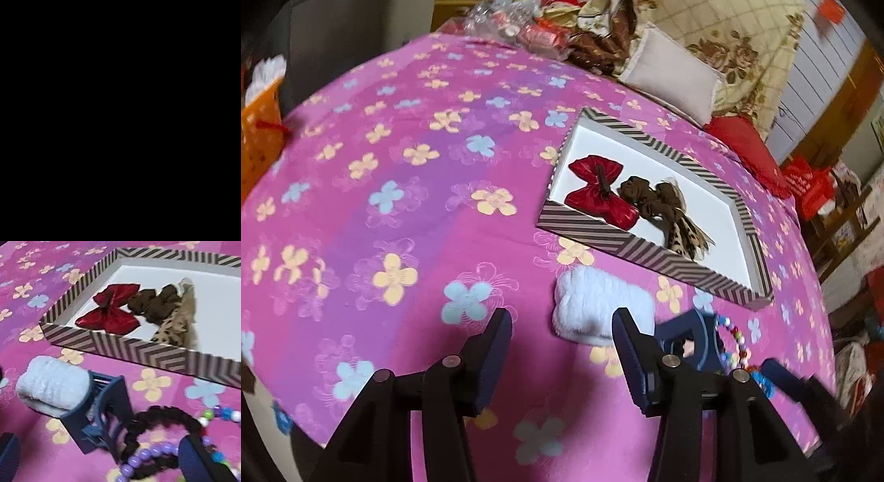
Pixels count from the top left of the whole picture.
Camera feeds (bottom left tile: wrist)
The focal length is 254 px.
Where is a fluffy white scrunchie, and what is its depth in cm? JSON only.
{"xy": [55, 387], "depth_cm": 22.6}
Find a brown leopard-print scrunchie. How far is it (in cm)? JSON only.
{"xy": [169, 313], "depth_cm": 26.7}
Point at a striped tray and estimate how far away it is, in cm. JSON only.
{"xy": [196, 365], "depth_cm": 22.0}
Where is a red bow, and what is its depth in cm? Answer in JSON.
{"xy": [111, 313], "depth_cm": 31.3}
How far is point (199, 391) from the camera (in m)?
0.226
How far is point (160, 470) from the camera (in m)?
0.183
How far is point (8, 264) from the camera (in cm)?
63.9
